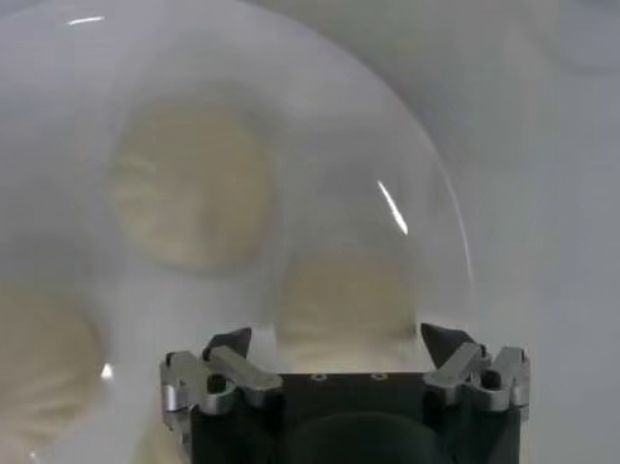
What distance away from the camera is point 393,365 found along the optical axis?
24.9 cm

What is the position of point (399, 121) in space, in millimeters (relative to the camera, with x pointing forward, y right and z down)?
(225, 49, -60)

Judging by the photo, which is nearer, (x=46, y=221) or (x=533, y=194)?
(x=46, y=221)

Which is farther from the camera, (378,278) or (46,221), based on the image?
(378,278)

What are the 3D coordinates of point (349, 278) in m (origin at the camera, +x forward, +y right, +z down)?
(0.236, 0.022, 0.026)

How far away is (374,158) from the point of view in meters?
0.23

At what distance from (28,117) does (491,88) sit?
0.26m

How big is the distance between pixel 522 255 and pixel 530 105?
0.329 feet

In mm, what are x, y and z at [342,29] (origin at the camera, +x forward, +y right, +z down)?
(241, 19, -117)

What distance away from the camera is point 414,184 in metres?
0.23

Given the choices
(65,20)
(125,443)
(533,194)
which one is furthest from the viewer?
(533,194)

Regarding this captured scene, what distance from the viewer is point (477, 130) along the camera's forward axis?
0.866ft

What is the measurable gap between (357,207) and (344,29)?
0.10m

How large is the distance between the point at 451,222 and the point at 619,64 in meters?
0.19

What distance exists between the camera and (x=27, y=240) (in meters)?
0.20

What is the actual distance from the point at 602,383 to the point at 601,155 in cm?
16.5

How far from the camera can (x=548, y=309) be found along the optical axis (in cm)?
28.0

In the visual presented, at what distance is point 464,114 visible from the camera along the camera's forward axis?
0.26m

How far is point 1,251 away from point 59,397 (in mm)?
75

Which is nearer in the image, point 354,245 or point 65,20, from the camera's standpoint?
point 65,20

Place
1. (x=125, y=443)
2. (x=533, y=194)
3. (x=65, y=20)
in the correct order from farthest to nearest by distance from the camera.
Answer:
(x=533, y=194), (x=125, y=443), (x=65, y=20)

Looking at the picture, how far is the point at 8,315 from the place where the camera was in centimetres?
19.8

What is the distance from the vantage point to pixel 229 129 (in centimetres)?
21.8
